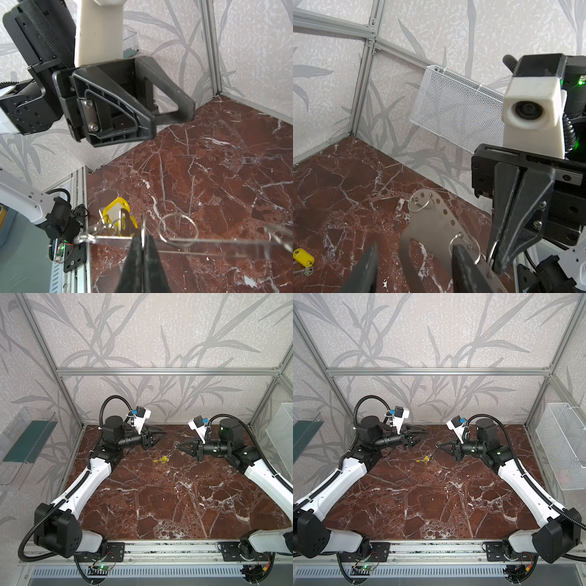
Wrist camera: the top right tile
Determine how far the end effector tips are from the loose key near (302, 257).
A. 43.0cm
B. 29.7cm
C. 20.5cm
A

